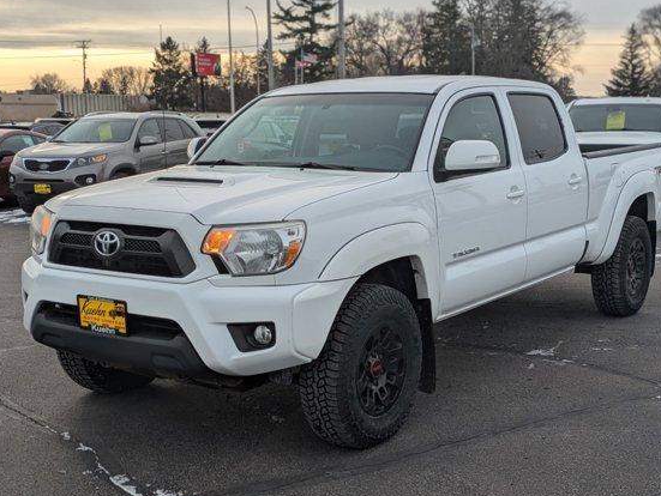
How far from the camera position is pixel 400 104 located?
16.1 feet

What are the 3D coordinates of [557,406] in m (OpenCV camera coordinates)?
(1.33, 0.93, 4.72)

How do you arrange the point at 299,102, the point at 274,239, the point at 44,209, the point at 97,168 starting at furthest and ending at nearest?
the point at 97,168
the point at 299,102
the point at 44,209
the point at 274,239

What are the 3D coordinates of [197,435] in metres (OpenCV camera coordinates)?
(-0.72, 1.02, 4.36)

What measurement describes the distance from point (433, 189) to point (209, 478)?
194cm

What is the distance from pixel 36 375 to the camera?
5393 millimetres

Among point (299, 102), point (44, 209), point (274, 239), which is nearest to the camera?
point (274, 239)

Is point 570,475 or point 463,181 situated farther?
point 463,181

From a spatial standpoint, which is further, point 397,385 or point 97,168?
point 97,168

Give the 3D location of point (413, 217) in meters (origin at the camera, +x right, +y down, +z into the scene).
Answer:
(0.44, -0.16, 4.26)

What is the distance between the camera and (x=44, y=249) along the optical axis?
4.17 metres

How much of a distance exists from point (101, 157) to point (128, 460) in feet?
34.1

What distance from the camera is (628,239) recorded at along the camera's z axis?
6606 millimetres

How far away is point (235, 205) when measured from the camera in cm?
376

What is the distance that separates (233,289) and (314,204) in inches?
22.3

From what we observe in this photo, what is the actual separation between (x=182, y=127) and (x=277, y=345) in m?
12.7

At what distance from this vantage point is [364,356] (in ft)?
13.2

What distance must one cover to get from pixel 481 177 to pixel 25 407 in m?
3.05

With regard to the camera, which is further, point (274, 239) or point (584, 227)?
point (584, 227)

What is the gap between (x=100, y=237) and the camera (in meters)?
3.85

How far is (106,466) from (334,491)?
116 centimetres

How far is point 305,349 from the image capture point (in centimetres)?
364

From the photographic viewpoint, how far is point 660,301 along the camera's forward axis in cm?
745
